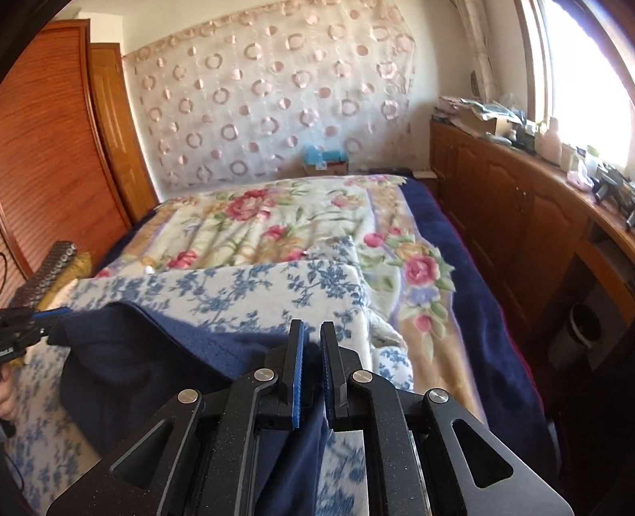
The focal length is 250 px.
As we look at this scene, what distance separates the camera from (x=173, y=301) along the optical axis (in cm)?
24.8

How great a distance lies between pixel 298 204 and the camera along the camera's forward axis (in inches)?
40.24

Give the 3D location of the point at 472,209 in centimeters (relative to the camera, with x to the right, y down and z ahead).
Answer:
(94.0, -29.5, 126.7)

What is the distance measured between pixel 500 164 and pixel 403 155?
0.940m

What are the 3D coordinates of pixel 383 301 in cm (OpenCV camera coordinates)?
(15.7, 10.1, 56.3)

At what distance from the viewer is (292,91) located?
1508mm

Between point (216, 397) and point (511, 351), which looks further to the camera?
point (511, 351)

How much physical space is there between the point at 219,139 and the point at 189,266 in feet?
4.612

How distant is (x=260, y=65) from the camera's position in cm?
136.3

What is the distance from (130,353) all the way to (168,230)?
3.307ft

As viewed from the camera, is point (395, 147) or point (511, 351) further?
point (395, 147)

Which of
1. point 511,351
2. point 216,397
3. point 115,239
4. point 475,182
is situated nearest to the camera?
point 216,397

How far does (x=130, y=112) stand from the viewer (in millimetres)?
1408

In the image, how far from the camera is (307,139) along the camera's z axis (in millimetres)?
1738

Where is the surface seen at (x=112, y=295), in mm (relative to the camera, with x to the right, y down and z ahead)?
(-300, 54, 269)

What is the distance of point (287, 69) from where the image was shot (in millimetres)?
1395

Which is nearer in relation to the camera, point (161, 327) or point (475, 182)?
point (161, 327)

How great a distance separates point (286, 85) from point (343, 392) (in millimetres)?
1929

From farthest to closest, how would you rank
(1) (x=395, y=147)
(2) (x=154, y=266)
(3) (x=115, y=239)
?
(1) (x=395, y=147)
(3) (x=115, y=239)
(2) (x=154, y=266)

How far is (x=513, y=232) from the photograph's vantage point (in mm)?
893

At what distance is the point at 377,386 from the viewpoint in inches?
2.72

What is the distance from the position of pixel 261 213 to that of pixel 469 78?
1948mm

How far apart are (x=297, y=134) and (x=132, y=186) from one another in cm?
146.4
